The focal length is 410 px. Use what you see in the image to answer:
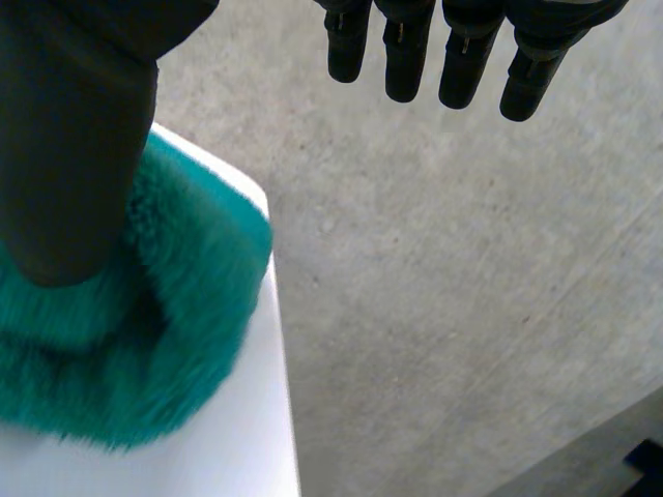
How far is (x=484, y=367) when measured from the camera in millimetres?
746

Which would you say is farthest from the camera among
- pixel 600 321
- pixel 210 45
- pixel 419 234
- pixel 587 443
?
pixel 587 443

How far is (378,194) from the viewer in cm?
56.0

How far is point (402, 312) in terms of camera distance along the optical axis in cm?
65.8

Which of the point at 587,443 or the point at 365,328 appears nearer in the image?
the point at 365,328

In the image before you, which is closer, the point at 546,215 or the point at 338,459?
the point at 546,215

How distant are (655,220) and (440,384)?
45.0 cm

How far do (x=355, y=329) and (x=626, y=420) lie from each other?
712mm

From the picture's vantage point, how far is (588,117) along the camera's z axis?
0.56 meters

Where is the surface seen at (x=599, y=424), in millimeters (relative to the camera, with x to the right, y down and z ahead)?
(596, 393, 887)

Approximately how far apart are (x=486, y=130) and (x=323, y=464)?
0.67 metres

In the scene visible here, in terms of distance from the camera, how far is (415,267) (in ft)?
2.04

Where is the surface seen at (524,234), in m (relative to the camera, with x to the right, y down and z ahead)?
(0.305, -0.017, 0.630)

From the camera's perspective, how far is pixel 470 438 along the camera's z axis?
2.740ft

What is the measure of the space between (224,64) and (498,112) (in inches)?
13.92

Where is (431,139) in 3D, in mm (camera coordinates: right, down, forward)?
(137, -140, 538)

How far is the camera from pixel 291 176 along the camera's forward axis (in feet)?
1.74

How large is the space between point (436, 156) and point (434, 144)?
0.02 meters

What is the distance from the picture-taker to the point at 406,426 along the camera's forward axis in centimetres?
78.4

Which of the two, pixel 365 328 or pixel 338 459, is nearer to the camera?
pixel 365 328

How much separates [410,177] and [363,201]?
0.07m

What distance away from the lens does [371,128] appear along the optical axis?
1.703ft

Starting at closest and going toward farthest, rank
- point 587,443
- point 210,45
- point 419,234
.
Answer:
point 210,45 → point 419,234 → point 587,443
